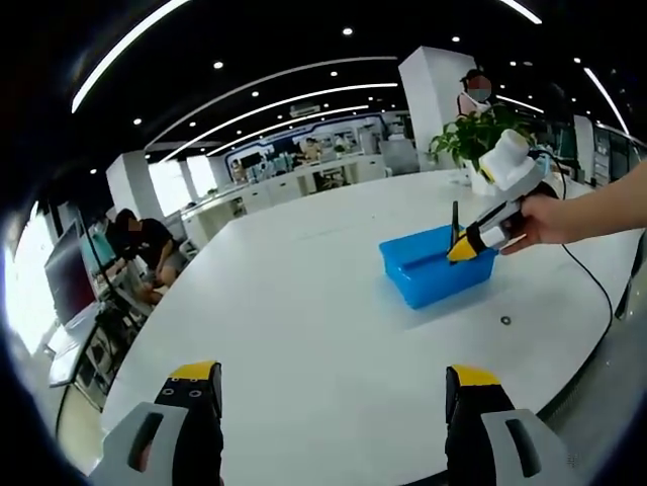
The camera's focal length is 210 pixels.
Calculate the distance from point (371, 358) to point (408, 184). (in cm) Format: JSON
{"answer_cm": 84.2}

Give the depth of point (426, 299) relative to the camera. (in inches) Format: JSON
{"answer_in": 10.6}

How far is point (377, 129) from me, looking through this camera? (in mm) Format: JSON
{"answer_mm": 4774}

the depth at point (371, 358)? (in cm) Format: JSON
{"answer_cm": 23.3}

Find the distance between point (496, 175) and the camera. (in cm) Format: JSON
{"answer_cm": 18.5}

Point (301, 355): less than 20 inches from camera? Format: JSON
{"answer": true}

